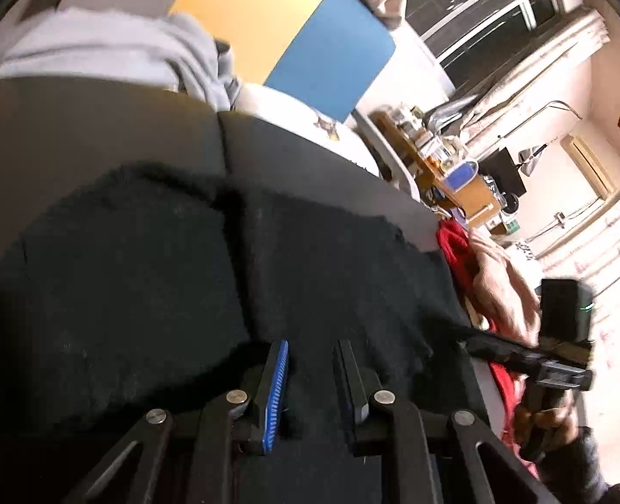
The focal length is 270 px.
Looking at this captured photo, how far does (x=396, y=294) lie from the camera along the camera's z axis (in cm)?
24.6

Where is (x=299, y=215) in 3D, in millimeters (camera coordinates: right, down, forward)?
(-8, -29, 206)

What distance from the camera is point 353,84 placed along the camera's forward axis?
2.734 ft

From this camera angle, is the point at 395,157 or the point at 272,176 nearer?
the point at 272,176

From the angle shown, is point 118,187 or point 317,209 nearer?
point 118,187

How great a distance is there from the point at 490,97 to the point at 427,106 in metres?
0.431

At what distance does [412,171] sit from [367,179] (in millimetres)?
986

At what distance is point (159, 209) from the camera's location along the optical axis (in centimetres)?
13.3

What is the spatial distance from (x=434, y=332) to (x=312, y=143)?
1.000 feet

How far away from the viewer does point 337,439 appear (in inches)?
4.96

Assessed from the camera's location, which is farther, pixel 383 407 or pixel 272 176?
pixel 272 176

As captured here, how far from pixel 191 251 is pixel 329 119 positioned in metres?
0.757

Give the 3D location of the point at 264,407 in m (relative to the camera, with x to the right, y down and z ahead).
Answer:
(-0.014, 0.046, 0.069)

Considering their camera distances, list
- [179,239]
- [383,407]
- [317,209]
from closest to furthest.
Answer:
[383,407] < [179,239] < [317,209]

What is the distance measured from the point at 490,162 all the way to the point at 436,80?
1119 millimetres

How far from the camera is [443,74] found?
1.181m

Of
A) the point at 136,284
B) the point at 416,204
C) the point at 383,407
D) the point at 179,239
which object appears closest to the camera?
the point at 383,407

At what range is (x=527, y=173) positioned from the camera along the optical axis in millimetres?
1383

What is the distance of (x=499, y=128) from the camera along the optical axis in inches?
51.13

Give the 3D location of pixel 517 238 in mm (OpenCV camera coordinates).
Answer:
(2252, -204, 2277)

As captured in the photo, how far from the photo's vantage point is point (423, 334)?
0.241m

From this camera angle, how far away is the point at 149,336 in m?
0.101

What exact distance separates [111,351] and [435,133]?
166.4cm
